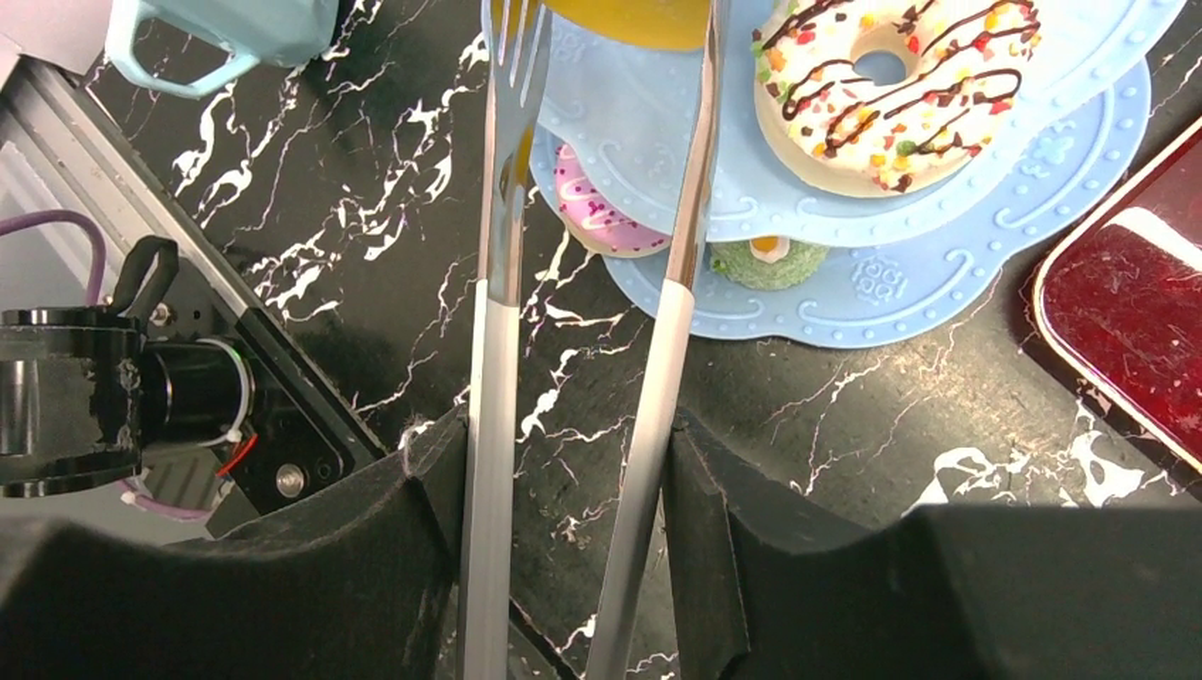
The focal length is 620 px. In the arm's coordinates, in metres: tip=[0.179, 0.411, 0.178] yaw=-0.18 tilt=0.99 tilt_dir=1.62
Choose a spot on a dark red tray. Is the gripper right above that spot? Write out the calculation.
Dark red tray: at (1120, 275)
Going straight down, the gripper lands at: (693, 405)
Gap right in the picture ≈ 0.175 m
Gap up in the picture ≈ 0.051 m
Picture right, in the arm's axes = (cos(yaw), sin(yaw)) = (cos(-0.18), sin(-0.18)) = (0.984, -0.179)
Picture up, in the arm's axes = (-sin(yaw), cos(yaw)) = (0.179, 0.984)
Move = gap right × picture right + gap up × picture up = 0.175 × (0.984, -0.179) + 0.051 × (0.179, 0.984) = (0.181, 0.019) m
Goal = tip + move = (0.179, 0.411) + (0.181, 0.019) = (0.360, 0.430) m
Distance to move = √(0.181² + 0.019²) = 0.182 m
Lined up (within 0.02 m)? 0.182 ≥ 0.02, so no
